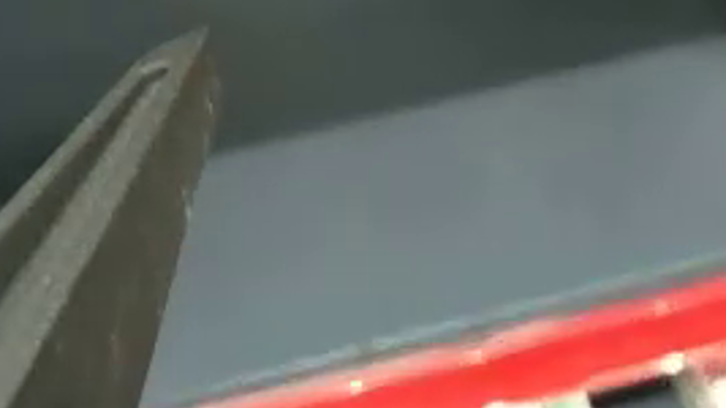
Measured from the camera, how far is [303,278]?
43.5 centimetres

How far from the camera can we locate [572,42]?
19.17 inches

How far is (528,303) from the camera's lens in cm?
40.3

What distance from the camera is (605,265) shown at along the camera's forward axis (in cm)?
40.5

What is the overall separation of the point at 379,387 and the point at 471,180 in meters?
0.11

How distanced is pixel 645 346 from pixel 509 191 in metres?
0.10

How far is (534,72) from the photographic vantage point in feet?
1.57

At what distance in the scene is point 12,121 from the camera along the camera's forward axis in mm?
534

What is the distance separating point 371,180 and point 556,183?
0.306 ft

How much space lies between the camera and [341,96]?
1.625 feet

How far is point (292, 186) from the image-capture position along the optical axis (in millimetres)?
467

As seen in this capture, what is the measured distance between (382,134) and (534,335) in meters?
0.14

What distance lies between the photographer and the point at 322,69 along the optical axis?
0.51 metres

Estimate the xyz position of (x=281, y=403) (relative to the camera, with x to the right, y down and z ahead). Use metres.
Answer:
(-0.033, 0.086, 0.412)

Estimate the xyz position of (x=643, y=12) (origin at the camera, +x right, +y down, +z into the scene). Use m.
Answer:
(0.160, -0.109, 0.491)

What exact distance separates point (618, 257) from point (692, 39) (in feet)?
0.48

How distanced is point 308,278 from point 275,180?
0.06m

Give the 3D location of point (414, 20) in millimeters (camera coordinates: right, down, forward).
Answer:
(30, -107, 519)
